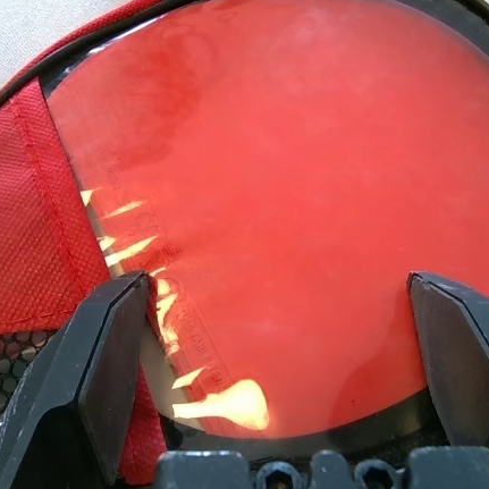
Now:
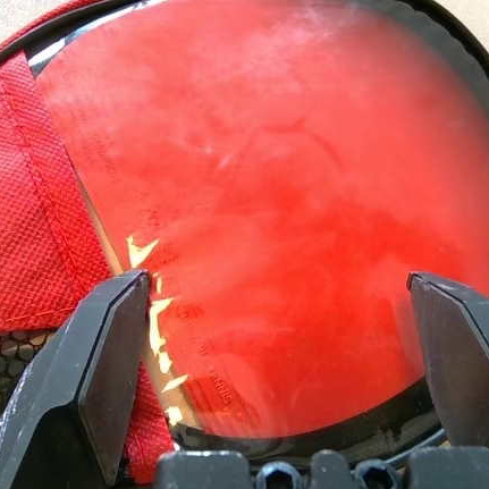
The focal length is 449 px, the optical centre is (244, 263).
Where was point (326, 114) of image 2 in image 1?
[333, 105]
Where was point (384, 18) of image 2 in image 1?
[395, 3]
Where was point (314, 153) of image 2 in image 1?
[320, 145]
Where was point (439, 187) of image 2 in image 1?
[463, 169]
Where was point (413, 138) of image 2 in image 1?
[431, 121]
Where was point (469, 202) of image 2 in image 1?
out of view
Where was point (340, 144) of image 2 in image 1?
[349, 134]
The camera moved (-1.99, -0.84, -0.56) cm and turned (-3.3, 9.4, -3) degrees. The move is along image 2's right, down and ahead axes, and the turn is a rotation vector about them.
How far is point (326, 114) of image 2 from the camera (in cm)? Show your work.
Match in image 1: (333, 105)
Lens distortion: small
Corrected for the turn = (333, 105) rotated by (3.3, -9.4, 3) degrees = (268, 82)
Parallax in x = 268 - 326 = -58 px
Pixels from centre = 268 - 244 = 24 px
Depth = (focal length * move right - pixels from centre * move ahead) / parallax = (449 * (-1.99) - 24 * (-0.56)) / (-58) = (-893.51 - (-13.44)) / (-58) = -880.07 / (-58) = 15.2 cm
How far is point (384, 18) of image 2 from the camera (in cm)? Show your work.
Match in image 1: (395, 3)
Lens distortion: small
Corrected for the turn = (395, 3) rotated by (3.3, -9.4, 3) degrees = (334, -14)
Parallax in x = 334 - 384 = -50 px
Pixels from centre = 334 - 244 = 90 px
Depth = (focal length * move right - pixels from centre * move ahead) / parallax = (449 * (-1.99) - 90 * (-0.56)) / (-50) = (-893.51 - (-50.4)) / (-50) = -843.11 / (-50) = 16.9 cm
